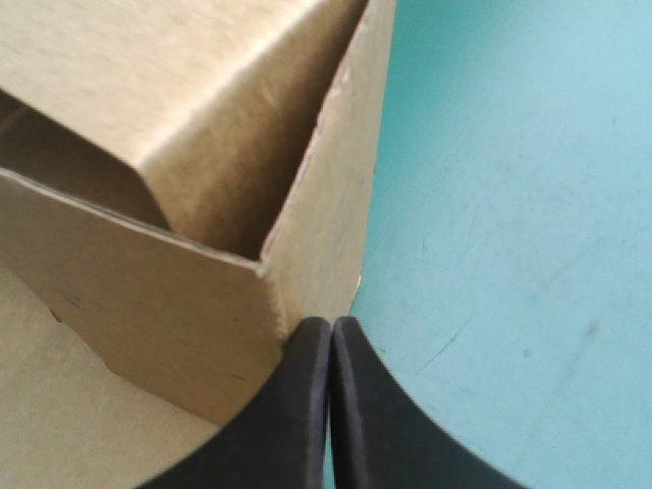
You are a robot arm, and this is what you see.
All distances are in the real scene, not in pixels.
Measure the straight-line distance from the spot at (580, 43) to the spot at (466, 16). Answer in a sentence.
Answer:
The distance from the spot at (580, 43) to the spot at (466, 16) is 8.4 cm.
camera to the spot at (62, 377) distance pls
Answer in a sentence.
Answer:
The estimated depth of the spot at (62, 377) from the camera is 25.7 cm.
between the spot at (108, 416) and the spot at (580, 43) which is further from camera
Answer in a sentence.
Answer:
In this photo, of the spot at (108, 416) and the spot at (580, 43), the more distant one is the spot at (580, 43).
